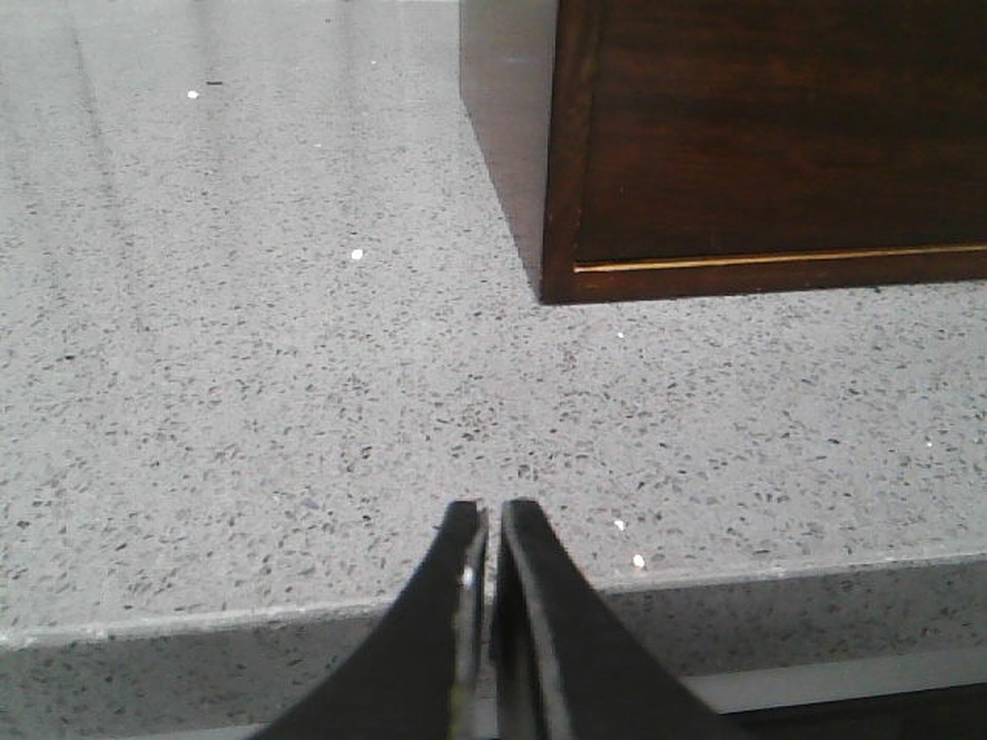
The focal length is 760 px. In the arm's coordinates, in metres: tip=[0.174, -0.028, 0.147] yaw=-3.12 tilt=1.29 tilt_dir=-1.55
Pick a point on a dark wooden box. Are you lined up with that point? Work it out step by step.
Dark wooden box: at (773, 137)
Going straight down, the gripper lands at: (483, 702)
Offset right in the picture ≈ 0.087 m
Offset up in the picture ≈ 0.154 m
Picture right, in the arm's axes = (cos(yaw), sin(yaw)) = (cos(-3.12), sin(-3.12)) = (-1.000, -0.022)
Picture up, in the arm's axes = (-sin(yaw), cos(yaw)) = (0.022, -1.000)
Move = offset right × picture right + offset up × picture up = 0.087 × (-1.000, -0.022) + 0.154 × (0.022, -1.000) = (-0.084, -0.156) m
Goal = tip + move = (0.174, -0.028) + (-0.084, -0.156) = (0.090, -0.184) m
Distance to move = √((-0.084)² + (-0.156)²) = 0.177 m
Lined up (within 0.02 m)? 0.177 ≥ 0.02, so no
